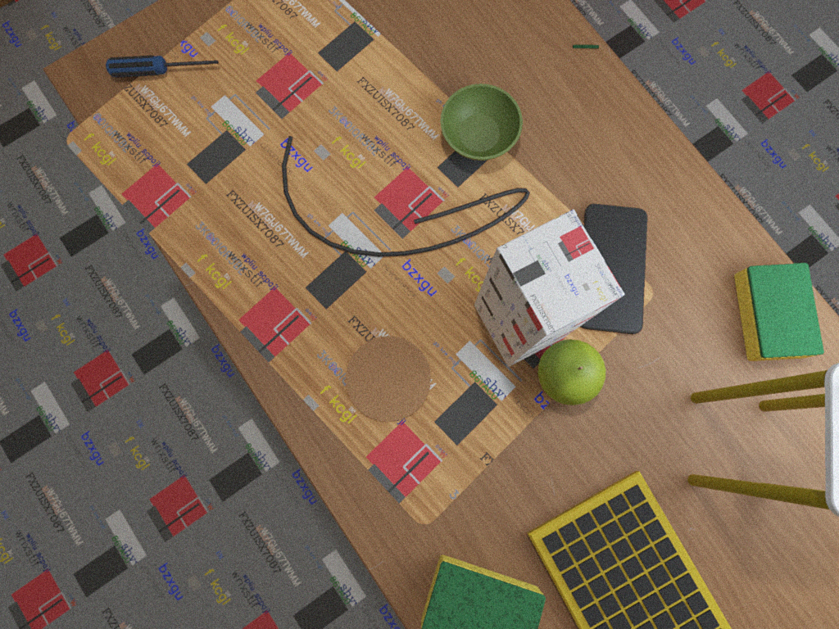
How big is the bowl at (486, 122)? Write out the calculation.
True span ≈ 9.0 cm
Opposite edges: (441, 122), (522, 122)
Span in the image = 522 - 441 = 81 px
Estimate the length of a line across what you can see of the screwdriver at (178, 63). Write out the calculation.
True span ≈ 12.6 cm
Opposite edges: (106, 67), (218, 61)
Span in the image = √((218 - 106)² + (67 - 61)²) = 112 px
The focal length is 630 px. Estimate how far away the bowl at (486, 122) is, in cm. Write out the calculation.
Distance = focal length · true span / span in the image = 630 · 9.0 / 81 = 70.0 cm
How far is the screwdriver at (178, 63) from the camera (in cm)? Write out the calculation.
Distance = focal length · true span / span in the image = 630 · 12.6 / 112 = 70.9 cm
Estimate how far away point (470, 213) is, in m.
0.703
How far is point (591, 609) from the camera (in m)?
0.607
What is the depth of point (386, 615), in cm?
146.4
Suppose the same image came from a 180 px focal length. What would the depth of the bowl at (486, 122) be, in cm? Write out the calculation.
Distance = focal length · true span / span in the image = 180 · 9.0 / 81 = 20.0 cm
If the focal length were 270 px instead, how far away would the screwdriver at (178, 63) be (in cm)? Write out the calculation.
Distance = focal length · true span / span in the image = 270 · 12.6 / 112 = 30.4 cm
